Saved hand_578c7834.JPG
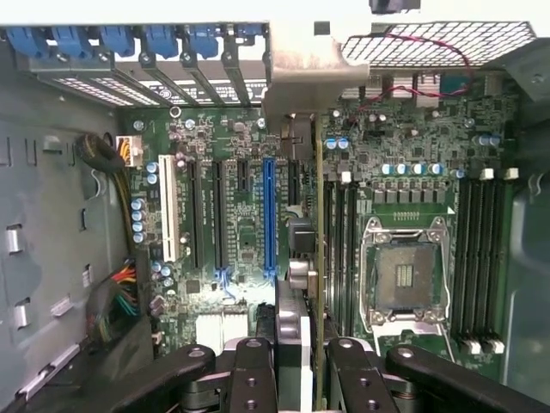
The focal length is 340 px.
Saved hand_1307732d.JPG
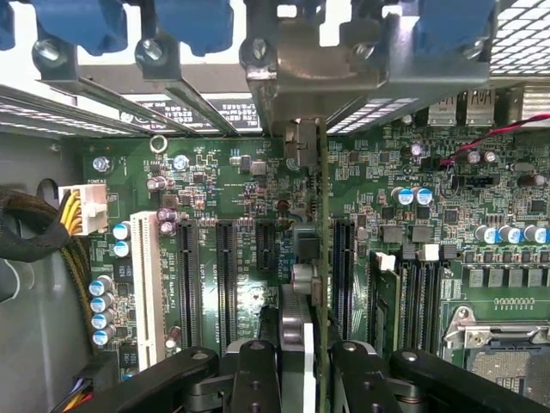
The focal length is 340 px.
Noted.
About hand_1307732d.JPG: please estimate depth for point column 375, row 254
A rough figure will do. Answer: 7 inches
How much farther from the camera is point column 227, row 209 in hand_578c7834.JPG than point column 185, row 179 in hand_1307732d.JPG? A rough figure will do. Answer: 4 inches
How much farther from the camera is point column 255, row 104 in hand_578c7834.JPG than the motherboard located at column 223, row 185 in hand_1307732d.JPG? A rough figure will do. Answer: 4 inches
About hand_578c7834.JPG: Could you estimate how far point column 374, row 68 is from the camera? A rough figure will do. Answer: 9 inches
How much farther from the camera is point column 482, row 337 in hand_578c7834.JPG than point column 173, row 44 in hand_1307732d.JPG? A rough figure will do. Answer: 9 inches
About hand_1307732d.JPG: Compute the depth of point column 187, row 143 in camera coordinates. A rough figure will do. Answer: 7 inches
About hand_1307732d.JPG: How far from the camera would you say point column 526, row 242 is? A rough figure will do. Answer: 7 inches
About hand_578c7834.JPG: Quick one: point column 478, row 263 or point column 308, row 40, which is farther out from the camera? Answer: point column 478, row 263
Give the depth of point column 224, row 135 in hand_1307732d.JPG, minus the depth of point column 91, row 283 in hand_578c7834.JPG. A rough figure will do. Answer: -2 inches
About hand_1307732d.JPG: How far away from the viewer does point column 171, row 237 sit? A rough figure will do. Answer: 7 inches
